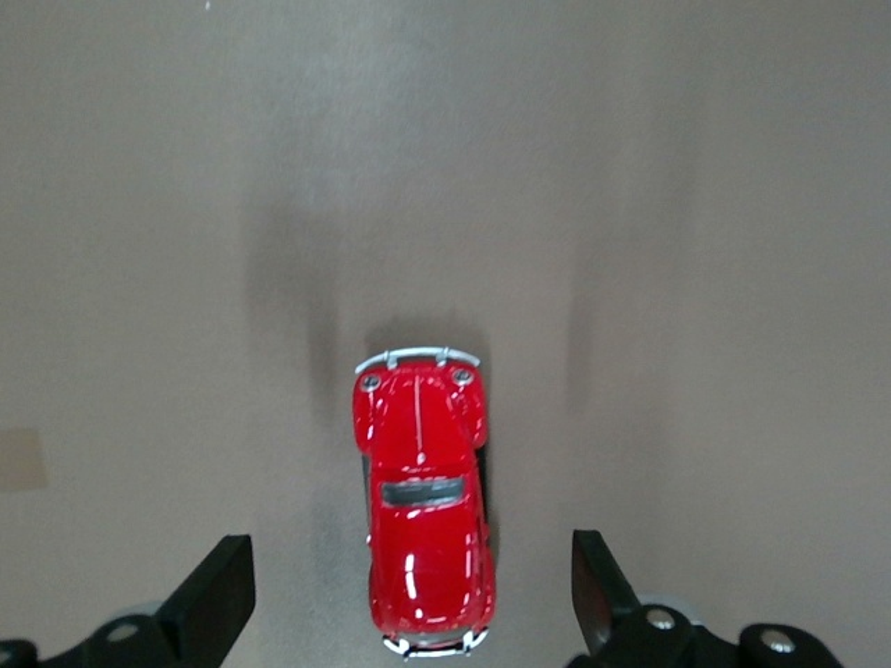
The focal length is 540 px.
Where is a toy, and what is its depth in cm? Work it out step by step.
Location: (419, 508)
Opposite edges: (366, 506), (483, 497)
Span in pixels = √((483 - 366)² + (506 - 497)²) = 117 px
Actual span ≈ 3.9 cm
Distance = focal length · actual span / span in pixels = 540 · 3.9 / 117 = 18.0 cm
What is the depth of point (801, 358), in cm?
20.3
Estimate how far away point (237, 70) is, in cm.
18.0
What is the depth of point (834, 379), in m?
0.205
